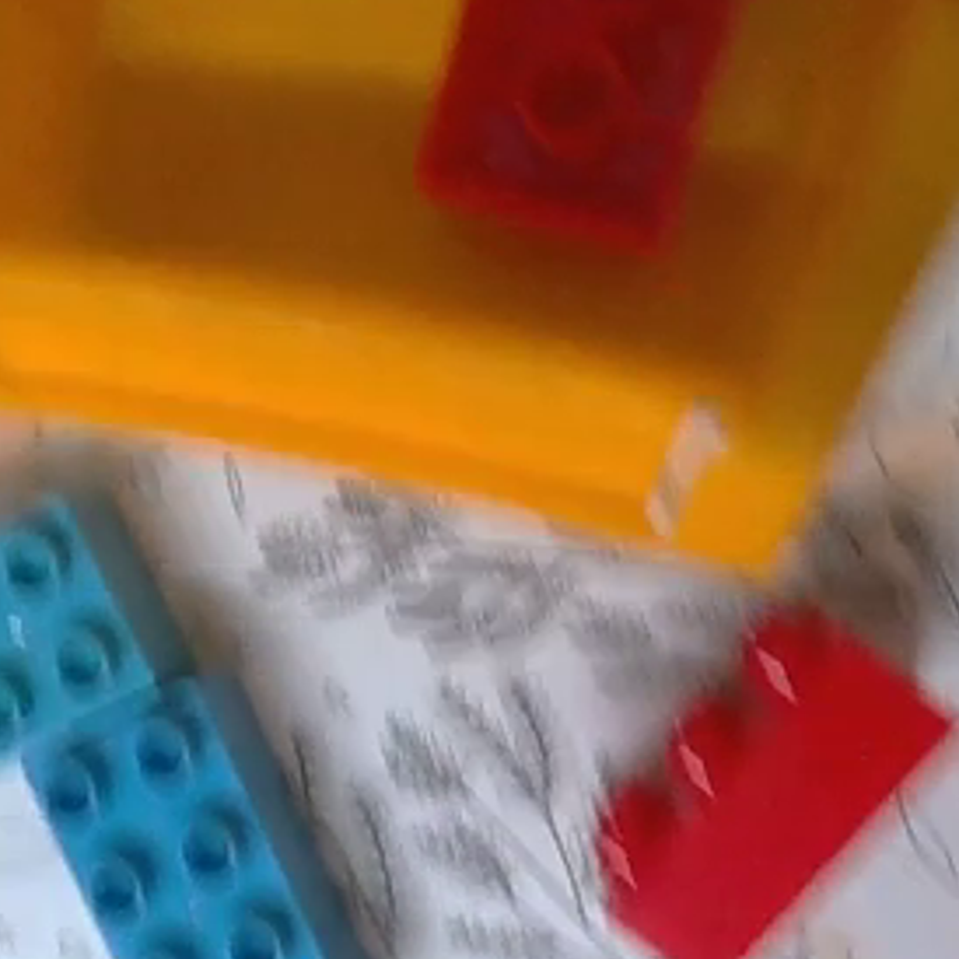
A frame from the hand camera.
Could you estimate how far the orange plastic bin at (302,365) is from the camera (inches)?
6.5 in.

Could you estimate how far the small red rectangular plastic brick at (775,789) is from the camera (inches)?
6.7 in.

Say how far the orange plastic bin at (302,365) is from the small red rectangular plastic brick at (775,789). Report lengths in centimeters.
7.9 cm.

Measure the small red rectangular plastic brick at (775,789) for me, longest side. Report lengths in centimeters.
4.7 cm.

